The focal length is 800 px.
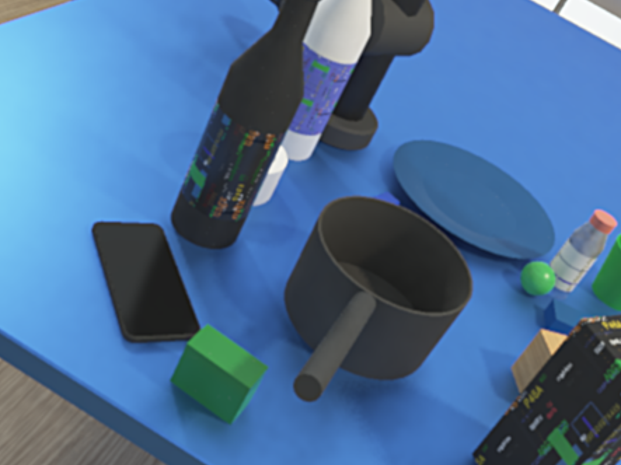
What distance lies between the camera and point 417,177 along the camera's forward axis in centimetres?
112.4

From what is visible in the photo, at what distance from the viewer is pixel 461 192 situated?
1.151 metres

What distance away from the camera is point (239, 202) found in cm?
80.7

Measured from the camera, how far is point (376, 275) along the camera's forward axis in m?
0.914

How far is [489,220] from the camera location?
1121 millimetres

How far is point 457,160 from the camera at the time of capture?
3.969 feet

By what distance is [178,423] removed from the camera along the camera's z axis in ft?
2.165

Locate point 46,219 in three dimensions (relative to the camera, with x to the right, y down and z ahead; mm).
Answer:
(-251, -13, 776)

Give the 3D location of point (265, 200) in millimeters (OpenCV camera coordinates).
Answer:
(-52, -37, 941)

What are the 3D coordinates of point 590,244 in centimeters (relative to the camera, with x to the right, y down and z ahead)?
(34.7, 1.4, 99.1)

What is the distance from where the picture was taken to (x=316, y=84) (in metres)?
0.972

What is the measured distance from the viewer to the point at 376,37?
100.3 cm
